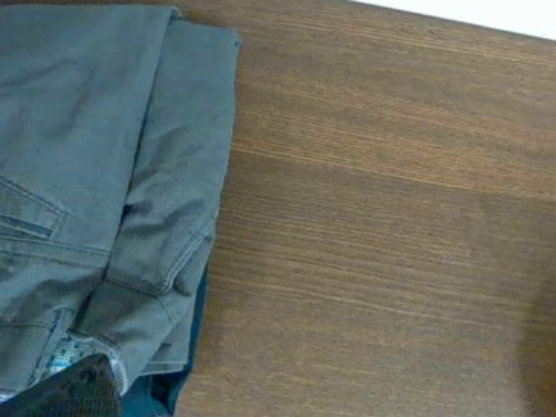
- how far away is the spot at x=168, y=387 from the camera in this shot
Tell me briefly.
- The camera is 32.3 cm from the spot at x=168, y=387.
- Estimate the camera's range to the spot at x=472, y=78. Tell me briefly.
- About 39.8 cm.
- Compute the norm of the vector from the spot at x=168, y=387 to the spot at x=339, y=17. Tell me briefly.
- My estimate is 30.9 cm.
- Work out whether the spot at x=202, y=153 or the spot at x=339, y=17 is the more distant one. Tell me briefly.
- The spot at x=339, y=17, I'd say.
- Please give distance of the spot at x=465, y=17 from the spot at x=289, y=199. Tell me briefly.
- Somewhere around 21.9 cm.
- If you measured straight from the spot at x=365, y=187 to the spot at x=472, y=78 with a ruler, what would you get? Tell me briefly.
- About 13.4 cm.
